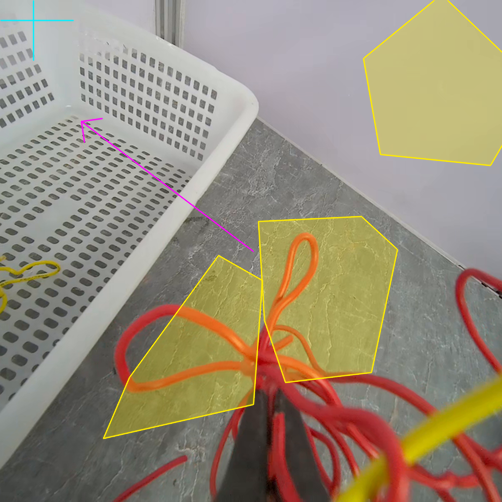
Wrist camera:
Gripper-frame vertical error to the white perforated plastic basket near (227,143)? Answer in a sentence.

In gripper coordinates, the vertical delta from the gripper's pointing axis to the white perforated plastic basket near (227,143) is 5.5 centimetres up.

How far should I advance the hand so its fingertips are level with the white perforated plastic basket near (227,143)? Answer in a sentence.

Along the tool axis, the white perforated plastic basket near (227,143) sits beyond the tool tip by 18.5 centimetres.

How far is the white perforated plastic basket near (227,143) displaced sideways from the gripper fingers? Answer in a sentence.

To be in line with the white perforated plastic basket near (227,143), the fingertips should slide 2.8 centimetres left.

